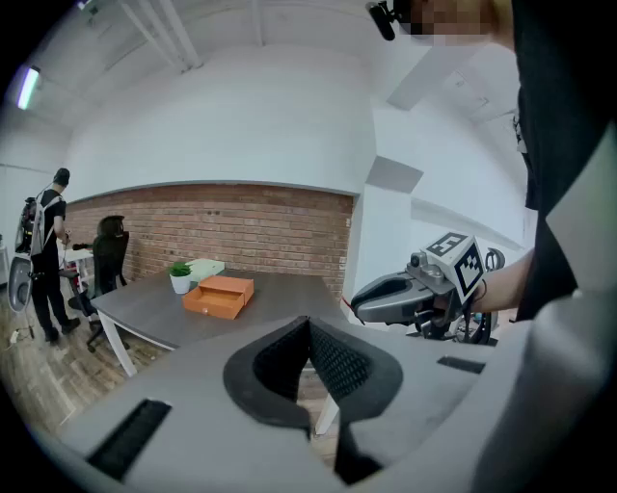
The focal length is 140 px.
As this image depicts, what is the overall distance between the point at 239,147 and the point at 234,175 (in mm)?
217

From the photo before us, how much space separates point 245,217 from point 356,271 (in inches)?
36.58

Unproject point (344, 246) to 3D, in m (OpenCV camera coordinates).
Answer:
(0.298, -0.005, 1.182)

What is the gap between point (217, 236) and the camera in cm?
105.8

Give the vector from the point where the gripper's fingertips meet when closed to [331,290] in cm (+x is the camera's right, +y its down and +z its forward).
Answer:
(18.5, 32.2, 110.1)

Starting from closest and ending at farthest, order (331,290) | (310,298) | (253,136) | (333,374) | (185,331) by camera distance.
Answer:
(333,374), (185,331), (310,298), (253,136), (331,290)

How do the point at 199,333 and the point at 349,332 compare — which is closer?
the point at 349,332

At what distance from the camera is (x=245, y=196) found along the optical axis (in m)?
1.050

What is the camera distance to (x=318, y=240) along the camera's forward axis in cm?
115.3

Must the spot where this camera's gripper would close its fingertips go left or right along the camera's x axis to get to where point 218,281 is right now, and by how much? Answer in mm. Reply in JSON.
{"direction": "left", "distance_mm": 470}

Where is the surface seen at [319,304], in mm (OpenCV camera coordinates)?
(56, 296, 709)

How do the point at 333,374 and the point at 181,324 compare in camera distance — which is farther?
the point at 181,324

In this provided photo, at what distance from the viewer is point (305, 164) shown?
3.064ft

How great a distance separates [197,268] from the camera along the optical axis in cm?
83.5

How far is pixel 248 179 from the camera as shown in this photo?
90.7 cm

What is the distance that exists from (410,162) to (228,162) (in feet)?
4.144

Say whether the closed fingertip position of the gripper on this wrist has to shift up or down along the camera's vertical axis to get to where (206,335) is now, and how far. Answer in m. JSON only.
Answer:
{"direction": "down", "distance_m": 0.241}

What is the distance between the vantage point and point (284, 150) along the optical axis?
90.6cm

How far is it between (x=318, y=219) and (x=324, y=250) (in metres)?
0.259

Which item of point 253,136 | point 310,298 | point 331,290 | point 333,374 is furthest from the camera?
point 331,290

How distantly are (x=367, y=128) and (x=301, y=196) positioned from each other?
72.0cm

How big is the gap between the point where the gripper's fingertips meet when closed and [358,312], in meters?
0.102

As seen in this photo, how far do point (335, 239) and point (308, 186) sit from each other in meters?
0.466

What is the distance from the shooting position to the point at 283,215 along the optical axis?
1.102 metres

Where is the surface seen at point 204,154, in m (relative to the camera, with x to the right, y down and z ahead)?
(-0.771, -0.688, 0.841)

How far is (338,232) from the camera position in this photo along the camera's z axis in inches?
45.82

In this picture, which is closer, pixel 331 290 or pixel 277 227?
pixel 277 227
